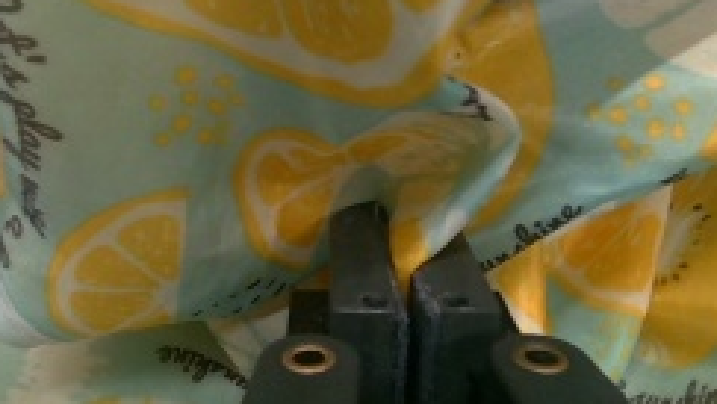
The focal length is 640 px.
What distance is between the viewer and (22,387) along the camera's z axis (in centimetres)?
11.3

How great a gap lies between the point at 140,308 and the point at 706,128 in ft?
0.335

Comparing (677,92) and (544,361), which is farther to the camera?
(677,92)

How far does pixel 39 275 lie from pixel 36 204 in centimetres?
1.3

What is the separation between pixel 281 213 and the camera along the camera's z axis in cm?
10.1

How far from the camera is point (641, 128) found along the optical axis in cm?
11.3

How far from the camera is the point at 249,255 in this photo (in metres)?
0.109

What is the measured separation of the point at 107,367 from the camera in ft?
0.355

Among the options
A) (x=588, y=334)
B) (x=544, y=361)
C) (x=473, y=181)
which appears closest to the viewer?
(x=544, y=361)

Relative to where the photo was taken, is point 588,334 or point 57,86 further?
point 588,334

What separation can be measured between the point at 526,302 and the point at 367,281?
0.044 meters

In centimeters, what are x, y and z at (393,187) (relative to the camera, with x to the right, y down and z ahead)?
(0.5, -0.2, 9.6)

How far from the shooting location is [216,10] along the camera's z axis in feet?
0.270

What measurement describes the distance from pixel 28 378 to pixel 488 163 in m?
0.089

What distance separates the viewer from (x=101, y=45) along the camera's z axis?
8.6 cm

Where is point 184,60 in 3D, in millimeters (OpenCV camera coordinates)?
(-24, -20, 88)

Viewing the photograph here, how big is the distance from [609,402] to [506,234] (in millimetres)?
53

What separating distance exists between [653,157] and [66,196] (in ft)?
0.320

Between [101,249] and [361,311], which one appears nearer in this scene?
[361,311]

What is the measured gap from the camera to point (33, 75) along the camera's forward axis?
0.256 feet

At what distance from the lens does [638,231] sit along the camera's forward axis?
13.3 centimetres

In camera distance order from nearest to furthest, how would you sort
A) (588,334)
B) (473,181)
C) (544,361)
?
(544,361) → (473,181) → (588,334)

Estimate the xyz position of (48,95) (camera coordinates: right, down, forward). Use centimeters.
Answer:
(-4.2, -1.4, 8.5)
